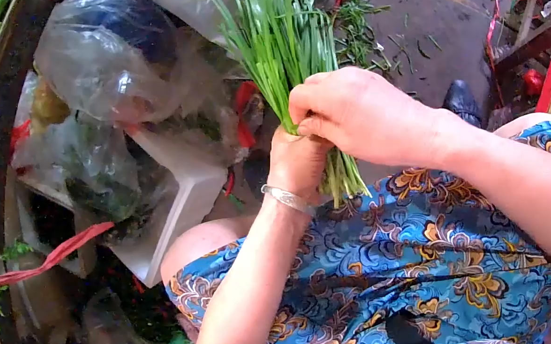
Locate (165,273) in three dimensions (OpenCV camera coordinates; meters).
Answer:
(-0.148, 0.130, 0.345)

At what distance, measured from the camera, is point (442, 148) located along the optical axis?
0.182 m

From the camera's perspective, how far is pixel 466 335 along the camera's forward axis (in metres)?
0.246

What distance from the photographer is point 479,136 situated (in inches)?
6.79

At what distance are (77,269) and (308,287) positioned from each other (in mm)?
1128

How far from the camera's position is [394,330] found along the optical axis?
0.288m

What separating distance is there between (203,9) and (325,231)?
0.435 meters

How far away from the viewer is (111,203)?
0.651m

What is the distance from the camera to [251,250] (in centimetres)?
27.8

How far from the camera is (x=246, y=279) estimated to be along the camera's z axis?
10.84 inches

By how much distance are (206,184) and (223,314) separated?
0.476 m

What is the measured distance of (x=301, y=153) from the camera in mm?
274

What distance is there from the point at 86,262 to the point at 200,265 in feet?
3.163

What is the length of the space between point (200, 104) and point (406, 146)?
1.976 feet

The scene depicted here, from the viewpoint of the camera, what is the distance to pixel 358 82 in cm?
20.6

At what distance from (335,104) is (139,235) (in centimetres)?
78.4

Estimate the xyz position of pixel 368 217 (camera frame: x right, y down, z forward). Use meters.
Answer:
(0.116, 0.057, 0.345)

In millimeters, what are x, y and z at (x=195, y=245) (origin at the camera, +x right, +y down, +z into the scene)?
(-107, 95, 362)
